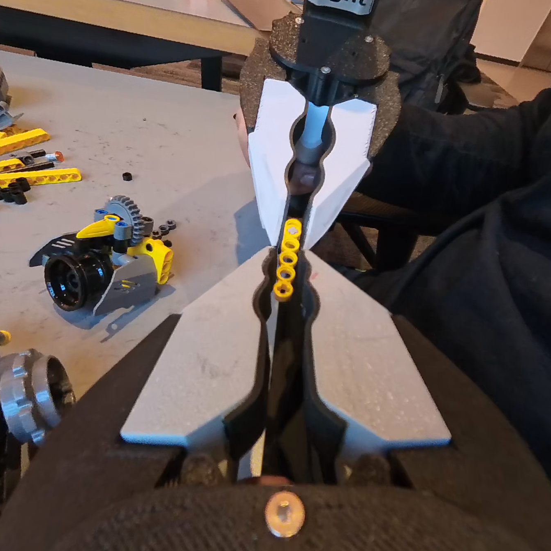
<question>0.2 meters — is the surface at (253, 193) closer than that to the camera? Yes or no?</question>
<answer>no</answer>
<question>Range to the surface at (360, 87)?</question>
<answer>about 0.192 meters</answer>
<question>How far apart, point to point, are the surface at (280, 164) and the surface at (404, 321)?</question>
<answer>about 0.105 meters</answer>
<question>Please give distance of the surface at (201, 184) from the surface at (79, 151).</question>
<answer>about 0.117 meters</answer>
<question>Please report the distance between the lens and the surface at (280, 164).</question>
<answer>about 0.165 meters</answer>
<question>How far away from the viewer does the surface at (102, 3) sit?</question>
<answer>about 0.422 meters</answer>
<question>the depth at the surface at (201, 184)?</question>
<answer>about 0.307 meters</answer>
